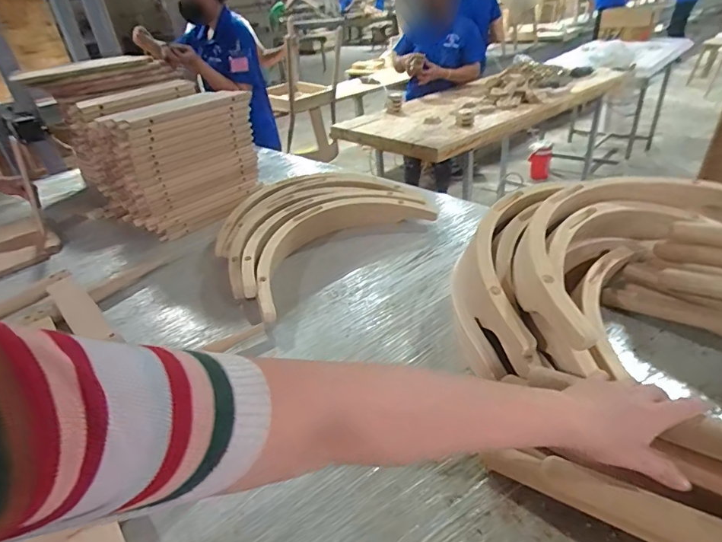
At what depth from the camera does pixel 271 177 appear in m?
1.54

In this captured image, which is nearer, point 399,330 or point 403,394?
point 403,394

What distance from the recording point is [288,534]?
1.674 feet

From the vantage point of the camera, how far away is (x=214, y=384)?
241 millimetres

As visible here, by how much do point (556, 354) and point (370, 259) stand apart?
19.67 inches

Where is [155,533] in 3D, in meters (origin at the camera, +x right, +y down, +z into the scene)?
(-0.249, 0.317, 0.526)

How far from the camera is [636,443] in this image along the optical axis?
15.08 inches

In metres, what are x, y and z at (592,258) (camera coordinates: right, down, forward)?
(0.440, -0.024, 0.842)

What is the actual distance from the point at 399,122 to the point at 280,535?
6.049 ft

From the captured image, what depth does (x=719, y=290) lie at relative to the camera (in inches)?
26.85

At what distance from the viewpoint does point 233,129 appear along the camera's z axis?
3.876 ft

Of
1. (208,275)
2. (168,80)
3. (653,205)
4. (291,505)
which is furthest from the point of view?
(168,80)

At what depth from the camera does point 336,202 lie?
1.07m

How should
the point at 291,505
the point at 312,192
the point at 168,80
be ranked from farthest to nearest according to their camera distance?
the point at 168,80, the point at 312,192, the point at 291,505

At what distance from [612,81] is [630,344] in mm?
2163

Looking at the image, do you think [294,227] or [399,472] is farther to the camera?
[294,227]

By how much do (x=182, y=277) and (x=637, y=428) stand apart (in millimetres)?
904

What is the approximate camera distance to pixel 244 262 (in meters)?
0.89

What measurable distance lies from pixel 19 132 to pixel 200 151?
86.2 centimetres

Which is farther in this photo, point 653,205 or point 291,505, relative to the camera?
point 653,205

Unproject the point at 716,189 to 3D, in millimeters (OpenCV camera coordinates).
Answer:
(619, -143, 773)

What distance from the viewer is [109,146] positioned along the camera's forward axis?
101.8 cm

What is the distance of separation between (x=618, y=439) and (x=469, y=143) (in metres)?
1.54
